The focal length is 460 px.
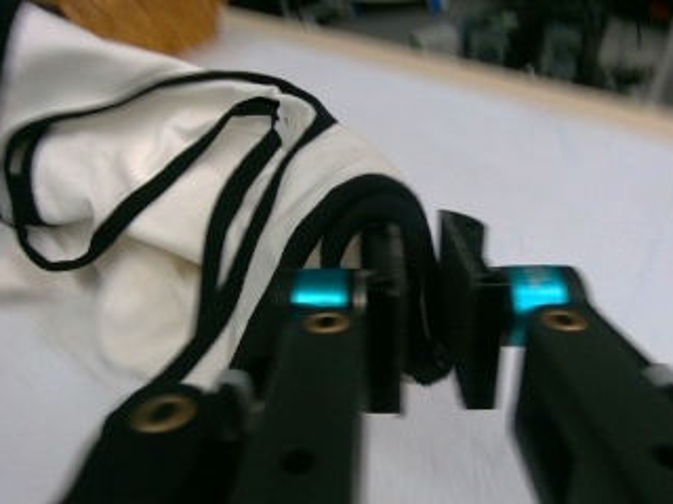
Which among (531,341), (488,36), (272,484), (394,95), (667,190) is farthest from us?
(488,36)

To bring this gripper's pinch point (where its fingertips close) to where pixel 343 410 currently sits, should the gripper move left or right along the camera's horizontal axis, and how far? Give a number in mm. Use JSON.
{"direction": "left", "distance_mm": 17}

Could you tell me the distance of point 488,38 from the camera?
1.408 m

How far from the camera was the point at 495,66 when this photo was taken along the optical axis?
4.750 ft

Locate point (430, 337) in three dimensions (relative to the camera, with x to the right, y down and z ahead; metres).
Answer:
(0.020, 0.018, 0.096)

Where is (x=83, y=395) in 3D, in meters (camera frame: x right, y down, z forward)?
(-0.117, 0.067, 0.221)

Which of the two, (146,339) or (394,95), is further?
(394,95)

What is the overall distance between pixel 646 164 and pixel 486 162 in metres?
0.111

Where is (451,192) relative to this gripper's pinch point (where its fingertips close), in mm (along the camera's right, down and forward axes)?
(59, -47, 190)

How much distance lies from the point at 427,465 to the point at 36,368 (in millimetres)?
193

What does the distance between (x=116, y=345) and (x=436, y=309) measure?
0.193m

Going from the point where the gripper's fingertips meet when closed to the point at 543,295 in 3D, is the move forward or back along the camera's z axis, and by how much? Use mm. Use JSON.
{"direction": "back", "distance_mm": 34}

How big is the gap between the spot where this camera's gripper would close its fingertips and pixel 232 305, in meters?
0.116

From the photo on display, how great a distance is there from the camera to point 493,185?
0.990ft

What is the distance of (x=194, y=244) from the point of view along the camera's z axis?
0.740ft

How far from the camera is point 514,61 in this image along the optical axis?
145.9 centimetres

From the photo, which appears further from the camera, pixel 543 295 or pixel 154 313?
pixel 154 313

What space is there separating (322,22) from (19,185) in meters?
2.501

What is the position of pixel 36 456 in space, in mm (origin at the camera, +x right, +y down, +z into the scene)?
(-125, 86, 202)

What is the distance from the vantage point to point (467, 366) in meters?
0.086

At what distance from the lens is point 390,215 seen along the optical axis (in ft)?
0.374

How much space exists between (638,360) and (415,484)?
137 millimetres

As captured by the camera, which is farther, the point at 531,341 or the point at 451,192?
the point at 451,192

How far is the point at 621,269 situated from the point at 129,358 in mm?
261

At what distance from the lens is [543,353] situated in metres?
0.062

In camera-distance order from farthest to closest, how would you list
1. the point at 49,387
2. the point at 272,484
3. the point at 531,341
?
the point at 49,387 > the point at 531,341 > the point at 272,484

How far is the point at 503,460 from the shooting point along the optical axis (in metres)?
0.177
